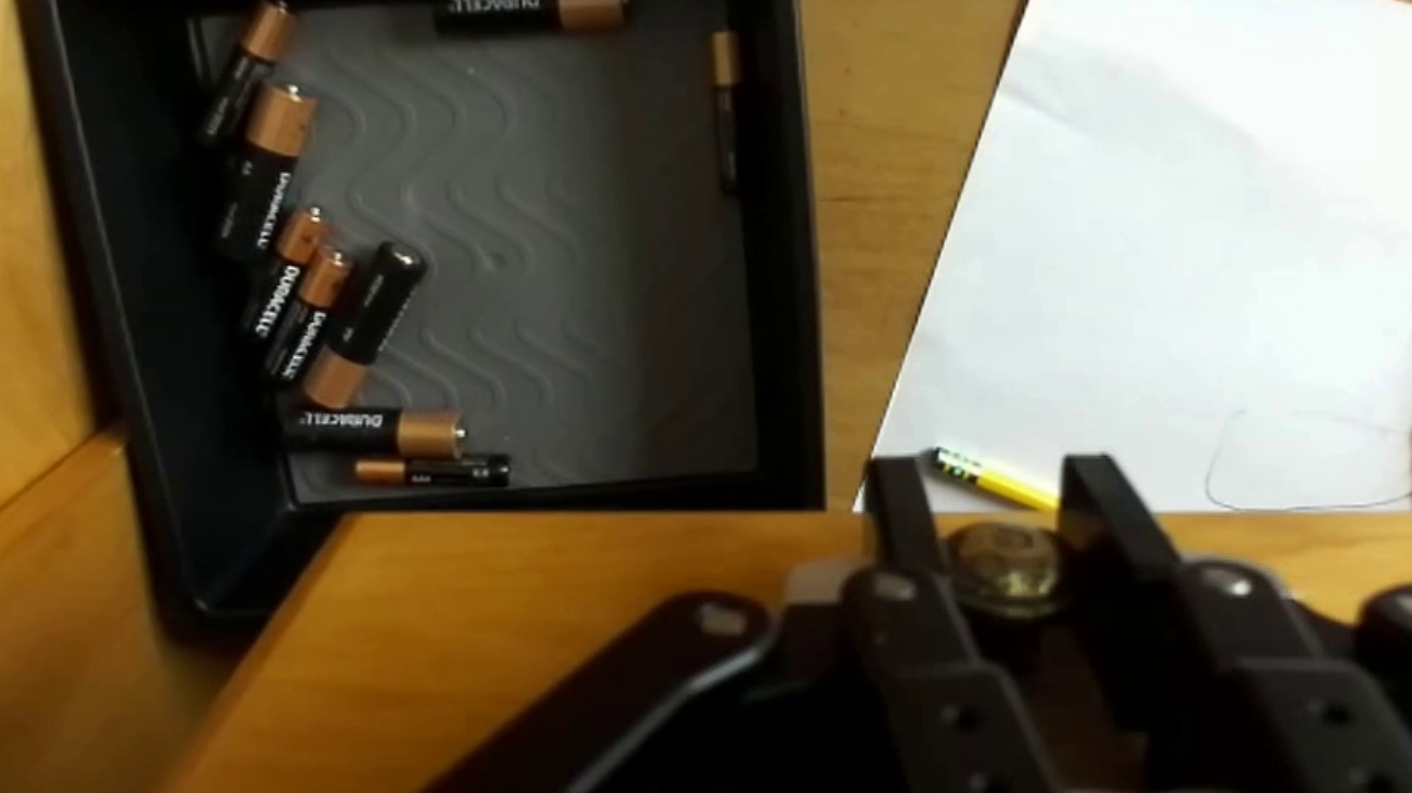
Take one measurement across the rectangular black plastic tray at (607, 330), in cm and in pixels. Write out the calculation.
True size ≈ 17.0 cm
Edge pixels: (86, 288), (810, 220)
Apparent size = sqrt((810 - 86)^2 + (288 - 220)^2) = 727 px
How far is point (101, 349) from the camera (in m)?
0.296
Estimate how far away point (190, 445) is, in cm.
30.2
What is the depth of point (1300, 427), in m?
0.361
